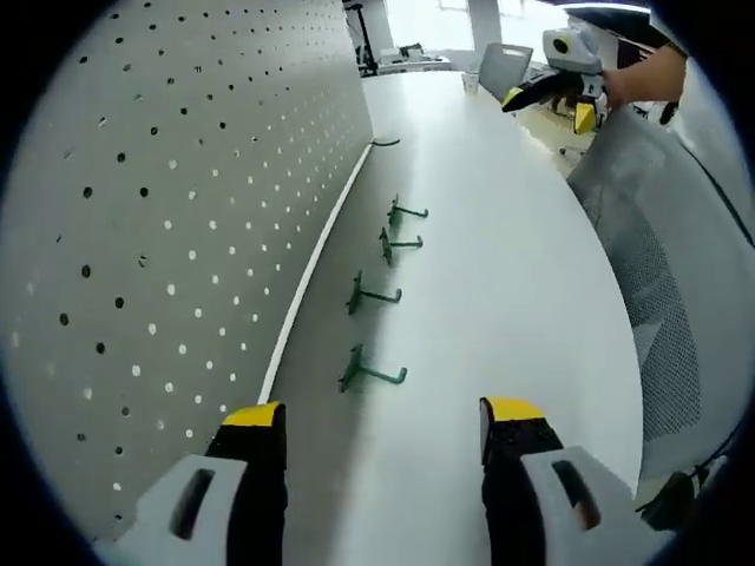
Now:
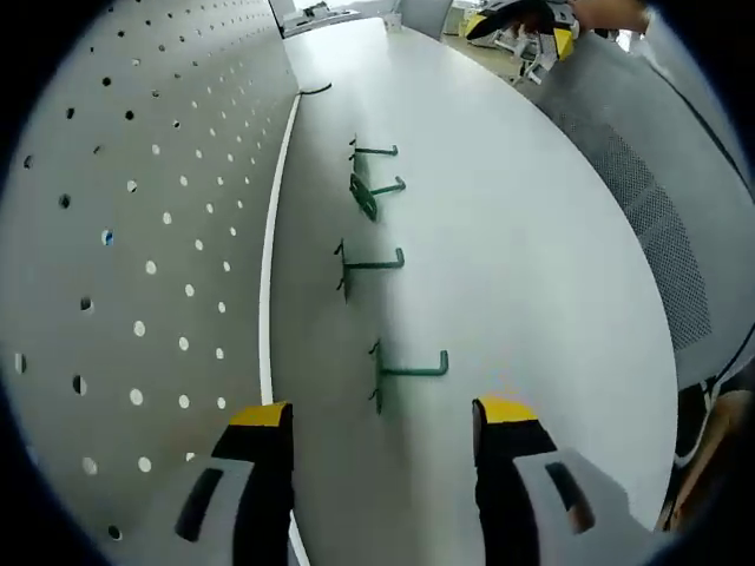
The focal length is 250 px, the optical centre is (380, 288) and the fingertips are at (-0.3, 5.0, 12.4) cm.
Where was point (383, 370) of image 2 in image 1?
[358, 367]
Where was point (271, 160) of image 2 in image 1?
[331, 202]
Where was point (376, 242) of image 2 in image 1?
[385, 280]
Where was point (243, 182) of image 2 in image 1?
[303, 214]
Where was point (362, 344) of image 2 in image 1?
[349, 345]
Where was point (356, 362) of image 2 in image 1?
[340, 354]
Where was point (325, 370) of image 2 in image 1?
[317, 354]
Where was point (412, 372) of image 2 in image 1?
[377, 374]
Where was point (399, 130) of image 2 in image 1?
[438, 196]
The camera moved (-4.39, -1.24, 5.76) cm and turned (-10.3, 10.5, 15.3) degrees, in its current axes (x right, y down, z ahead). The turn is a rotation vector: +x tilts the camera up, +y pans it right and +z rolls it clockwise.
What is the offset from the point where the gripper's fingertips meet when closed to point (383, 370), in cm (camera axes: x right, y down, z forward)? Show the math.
Match in image 1: (358, 367)
Lens distortion: small
Corrected for the turn = (358, 367) rotated by (10.3, -10.5, -15.3) degrees = (329, 330)
Shift in x = 329 - 383 = -54 px
Pixels from centre = 329 - 380 = -51 px
Depth = (focal length * move right - pixels from centre * move ahead) / shift = (250 * (-4.39) - (-51) * 5.76) / (-54) = (-1097.5 - (-293.76)) / (-54) = -803.74 / (-54) = 14.9 cm
Right of the camera: about 0.2 cm
Down from the camera: about 5.1 cm
From the fingertips = (right, down, depth) - fingertips = (0.2, 5.1, 14.9) - (-0.3, 5.0, 12.4) = (0.5, 0.1, 2.5) cm
If I closed now, would that point be between the fingertips? no
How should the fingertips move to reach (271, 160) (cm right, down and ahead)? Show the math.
Match in image 1: (331, 202)
Lens distortion: too large to triangulate
Depth by eye: about 20.9 cm
Right of the camera: about -10.8 cm
Down from the camera: about -12.7 cm
From the fingertips = (right, down, depth) - fingertips = (-10.8, -12.7, 20.9) - (-0.3, 5.0, 12.4) = (-10.5, -17.7, 8.5) cm
If I closed now, would that point be between the fingertips? no
